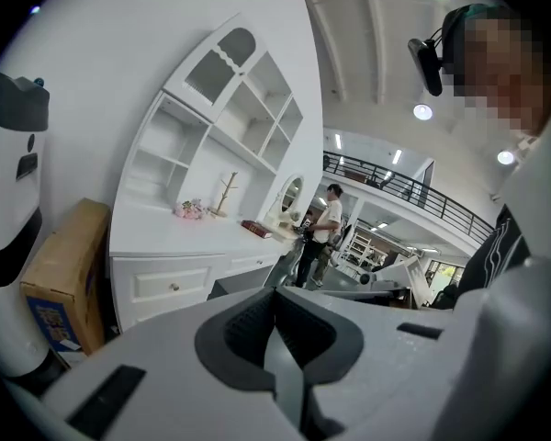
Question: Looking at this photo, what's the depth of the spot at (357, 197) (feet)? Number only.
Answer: 13

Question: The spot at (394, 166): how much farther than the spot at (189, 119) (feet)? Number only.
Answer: 12

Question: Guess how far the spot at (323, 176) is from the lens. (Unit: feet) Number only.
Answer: 14

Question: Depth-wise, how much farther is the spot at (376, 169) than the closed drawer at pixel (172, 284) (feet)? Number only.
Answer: 11

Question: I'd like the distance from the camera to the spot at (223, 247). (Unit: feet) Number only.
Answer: 2

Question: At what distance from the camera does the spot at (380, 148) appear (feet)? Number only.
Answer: 14

